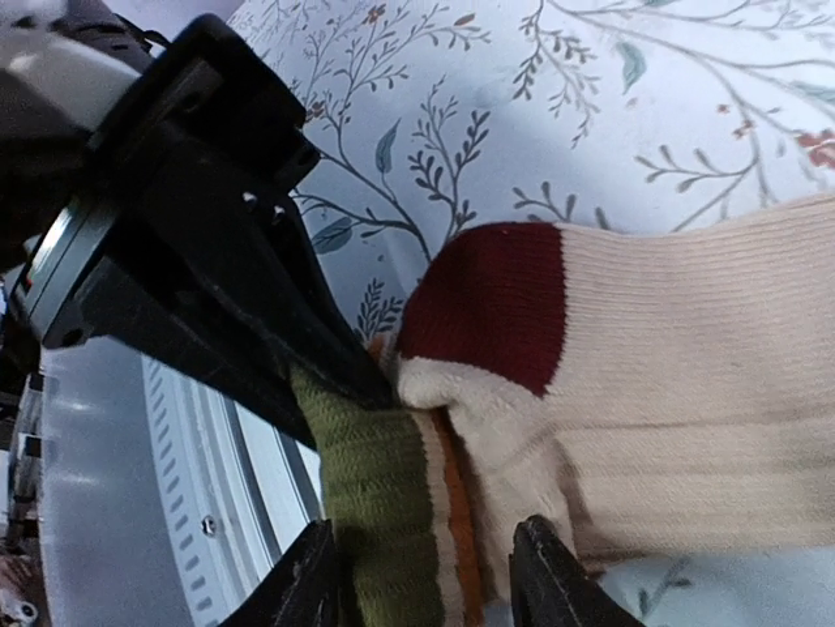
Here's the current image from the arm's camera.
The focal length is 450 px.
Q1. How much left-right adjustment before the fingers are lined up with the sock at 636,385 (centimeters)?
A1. right by 4.7 cm

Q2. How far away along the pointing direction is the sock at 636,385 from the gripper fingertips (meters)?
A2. 0.013 m

